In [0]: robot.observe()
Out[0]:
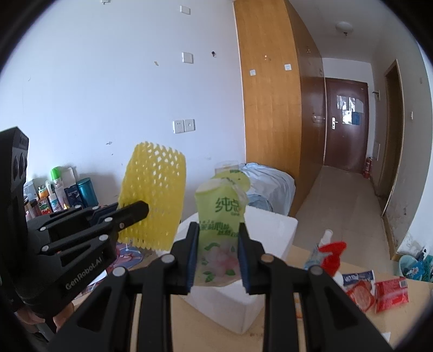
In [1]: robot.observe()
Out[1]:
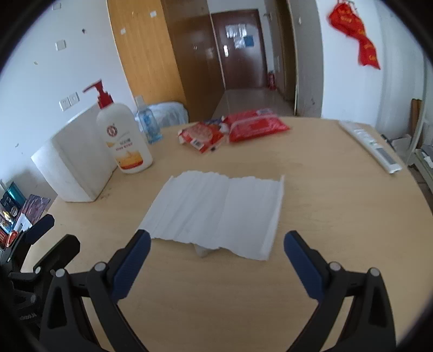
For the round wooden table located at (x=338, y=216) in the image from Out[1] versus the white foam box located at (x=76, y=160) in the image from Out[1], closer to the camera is the round wooden table.
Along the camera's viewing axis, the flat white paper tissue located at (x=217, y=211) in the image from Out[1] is 19.7 cm out.
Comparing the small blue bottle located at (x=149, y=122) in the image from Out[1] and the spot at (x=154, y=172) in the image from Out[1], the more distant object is the small blue bottle located at (x=149, y=122) in the image from Out[1].
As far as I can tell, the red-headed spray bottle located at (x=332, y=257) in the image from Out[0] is 15.3 cm from the camera.
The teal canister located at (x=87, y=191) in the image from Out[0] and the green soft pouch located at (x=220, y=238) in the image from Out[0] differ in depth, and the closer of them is the green soft pouch.
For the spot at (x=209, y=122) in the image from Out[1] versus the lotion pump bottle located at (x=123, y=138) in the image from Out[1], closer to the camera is the lotion pump bottle located at (x=123, y=138) in the image from Out[1].
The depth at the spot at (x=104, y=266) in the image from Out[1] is 6.3 cm.
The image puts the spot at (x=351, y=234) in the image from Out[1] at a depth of 14.1 cm.
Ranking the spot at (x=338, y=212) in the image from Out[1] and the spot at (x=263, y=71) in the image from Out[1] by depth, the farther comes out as the spot at (x=263, y=71) in the image from Out[1].
